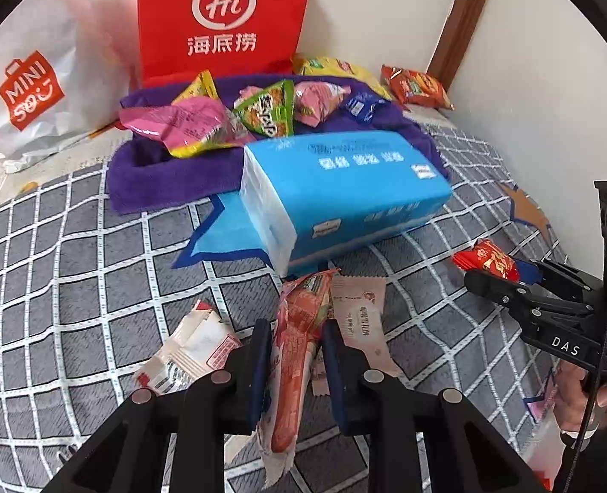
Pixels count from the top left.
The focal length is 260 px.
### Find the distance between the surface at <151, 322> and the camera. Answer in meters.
Approximately 0.141 metres.

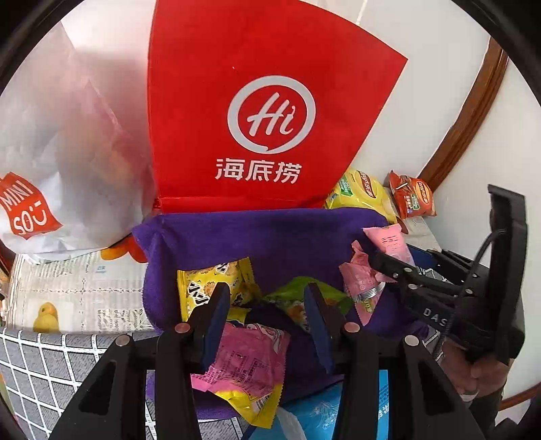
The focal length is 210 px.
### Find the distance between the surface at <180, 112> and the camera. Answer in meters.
Approximately 0.142 metres.

